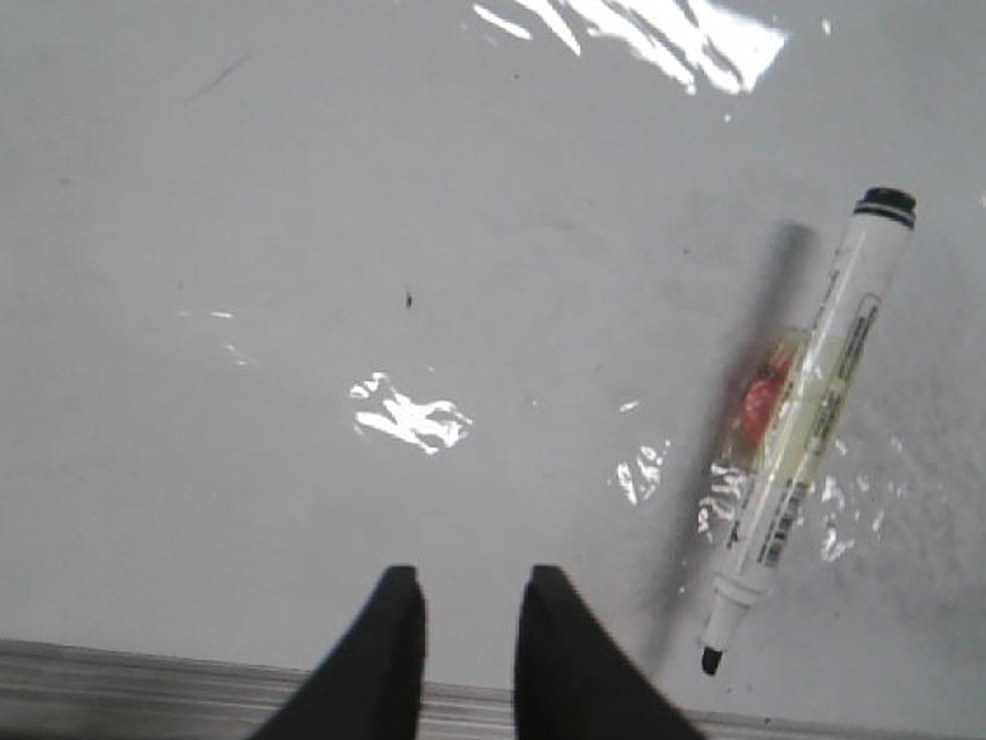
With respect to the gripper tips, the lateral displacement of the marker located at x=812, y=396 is 3.7 inches to the right.
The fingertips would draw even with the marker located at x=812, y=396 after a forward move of 4.8 inches.
